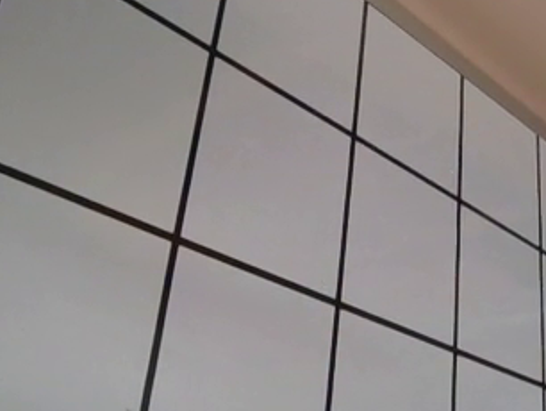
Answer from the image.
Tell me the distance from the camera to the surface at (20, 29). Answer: 286 millimetres
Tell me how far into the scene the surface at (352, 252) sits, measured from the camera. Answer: 380 millimetres
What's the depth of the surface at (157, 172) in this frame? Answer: 311 millimetres
